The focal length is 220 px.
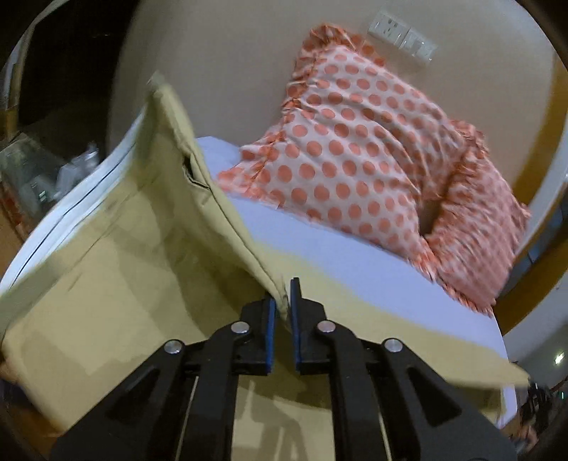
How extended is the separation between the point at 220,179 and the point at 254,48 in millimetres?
373

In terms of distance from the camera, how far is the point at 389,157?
38.8 centimetres

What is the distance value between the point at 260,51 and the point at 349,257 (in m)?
0.522

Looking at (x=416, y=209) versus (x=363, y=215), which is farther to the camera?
(x=416, y=209)

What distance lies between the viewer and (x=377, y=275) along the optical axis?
35.6 centimetres

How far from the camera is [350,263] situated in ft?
1.138

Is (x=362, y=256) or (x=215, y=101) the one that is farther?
(x=215, y=101)

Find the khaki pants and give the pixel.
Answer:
(117, 270)

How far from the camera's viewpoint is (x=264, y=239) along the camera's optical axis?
304mm

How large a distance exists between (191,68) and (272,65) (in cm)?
23.0

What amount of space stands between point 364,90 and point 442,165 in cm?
25.7

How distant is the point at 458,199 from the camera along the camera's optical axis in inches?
17.49

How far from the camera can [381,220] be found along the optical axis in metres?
0.393

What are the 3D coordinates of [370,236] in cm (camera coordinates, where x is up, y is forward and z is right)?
(-0.7, 40.6, 17.1)

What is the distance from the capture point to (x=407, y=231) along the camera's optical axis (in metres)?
0.412

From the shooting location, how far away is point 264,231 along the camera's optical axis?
31.7cm

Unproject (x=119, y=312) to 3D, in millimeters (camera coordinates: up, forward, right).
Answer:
(-54, 110, -112)
